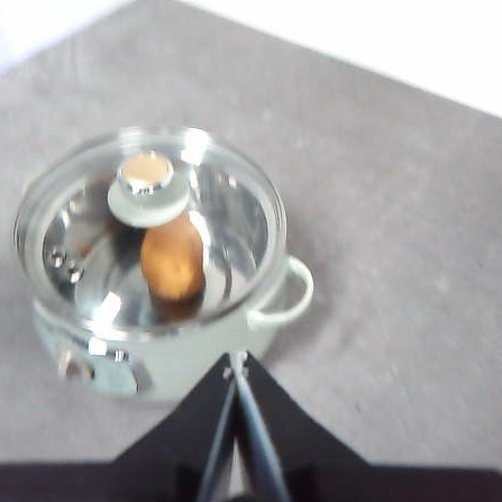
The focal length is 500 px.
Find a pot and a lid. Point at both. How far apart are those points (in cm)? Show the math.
Pot: at (117, 337), depth ≈ 39.1 cm
Lid: at (169, 257), depth ≈ 47.8 cm
Gap in the image plane ≈ 6.9 cm
Depth gap = 47.8 - 39.1 = 8.7 cm
Distance = √(gap in the image plane² + depth gap²) = √(6.9² + 8.7²) = 11.1 cm
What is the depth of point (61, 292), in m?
0.454
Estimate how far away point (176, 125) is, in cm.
77.3
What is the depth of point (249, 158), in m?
0.502
